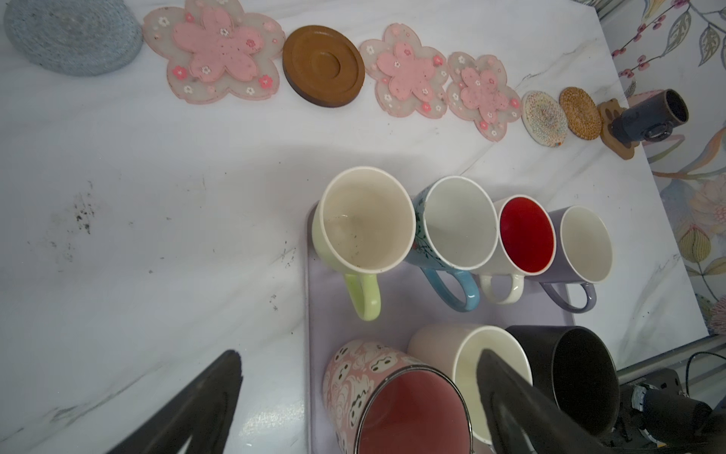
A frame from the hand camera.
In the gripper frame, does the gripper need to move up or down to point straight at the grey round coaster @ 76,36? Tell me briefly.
You'd move up.
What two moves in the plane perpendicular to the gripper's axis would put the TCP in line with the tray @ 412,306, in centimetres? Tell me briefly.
You'd move 6.8 cm right and 13.8 cm down.
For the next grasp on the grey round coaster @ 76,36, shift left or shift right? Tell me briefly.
Left!
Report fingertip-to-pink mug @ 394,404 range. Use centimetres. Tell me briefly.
approx 20.6 cm
